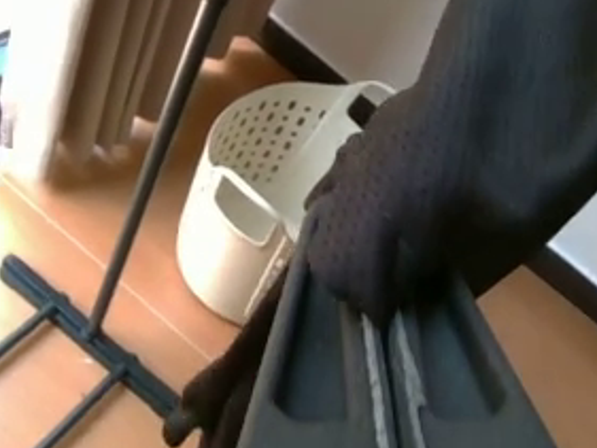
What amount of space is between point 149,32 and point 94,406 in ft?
2.224

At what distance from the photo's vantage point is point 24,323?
4.006ft

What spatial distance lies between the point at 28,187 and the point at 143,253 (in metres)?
0.266

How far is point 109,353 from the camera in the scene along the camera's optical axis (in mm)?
1236

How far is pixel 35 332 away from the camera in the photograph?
1217mm

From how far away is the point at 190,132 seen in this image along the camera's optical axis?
1.676 metres

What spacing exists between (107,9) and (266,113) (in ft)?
1.258

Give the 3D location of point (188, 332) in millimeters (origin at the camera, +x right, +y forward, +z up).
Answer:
(-217, 1348, -214)

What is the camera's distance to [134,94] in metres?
1.416

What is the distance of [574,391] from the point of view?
164.3cm

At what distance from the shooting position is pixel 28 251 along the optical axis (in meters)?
1.321

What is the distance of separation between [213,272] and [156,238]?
0.231 meters

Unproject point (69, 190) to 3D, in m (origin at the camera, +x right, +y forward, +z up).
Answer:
(-0.479, 1.444, 0.070)

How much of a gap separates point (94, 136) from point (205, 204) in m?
0.365

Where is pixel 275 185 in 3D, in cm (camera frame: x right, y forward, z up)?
(-5.4, 158.4, 8.6)

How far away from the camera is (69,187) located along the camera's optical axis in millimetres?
1447

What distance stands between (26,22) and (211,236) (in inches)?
18.60

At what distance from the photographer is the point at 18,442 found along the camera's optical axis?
43.13 inches
